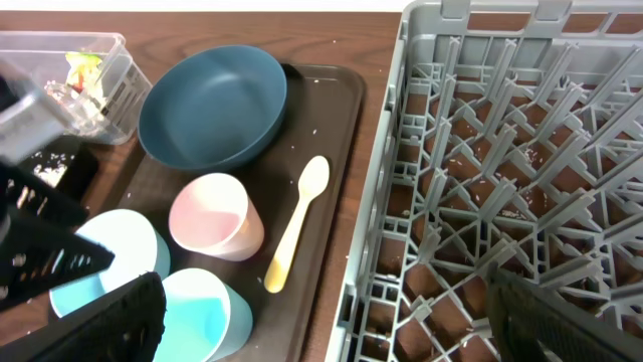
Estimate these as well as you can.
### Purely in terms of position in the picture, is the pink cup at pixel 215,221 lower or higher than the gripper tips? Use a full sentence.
The pink cup at pixel 215,221 is higher in the picture.

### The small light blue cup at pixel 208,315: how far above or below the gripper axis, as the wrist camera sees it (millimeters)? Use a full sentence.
The vertical component of the small light blue cup at pixel 208,315's offset from the gripper axis, in the wrist image, is 192mm down.

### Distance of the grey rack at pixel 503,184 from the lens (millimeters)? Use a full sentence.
From the viewpoint of this photo, the grey rack at pixel 503,184 is 269mm away.

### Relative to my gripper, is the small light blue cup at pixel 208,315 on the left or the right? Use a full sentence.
To center on the small light blue cup at pixel 208,315, the arm must translate left.

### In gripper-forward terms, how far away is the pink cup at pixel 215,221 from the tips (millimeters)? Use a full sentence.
Along the gripper's pointing direction, the pink cup at pixel 215,221 lies ahead of the fingertips by 218mm.

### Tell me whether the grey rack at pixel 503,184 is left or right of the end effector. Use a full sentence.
To bring the tool in line with the grey rack at pixel 503,184, nudge it right.

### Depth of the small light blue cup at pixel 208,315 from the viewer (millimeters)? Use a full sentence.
The depth of the small light blue cup at pixel 208,315 is 331mm.

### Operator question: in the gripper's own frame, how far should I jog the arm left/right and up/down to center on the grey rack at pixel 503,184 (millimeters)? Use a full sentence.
The in-plane displacement from the gripper axis to the grey rack at pixel 503,184 amounts to 152mm right and 44mm down.

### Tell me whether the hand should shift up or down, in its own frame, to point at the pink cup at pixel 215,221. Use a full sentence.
In gripper coordinates, pointing straight at the pink cup at pixel 215,221 requires the gripper to move down.

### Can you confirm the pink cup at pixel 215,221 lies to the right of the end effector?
No.

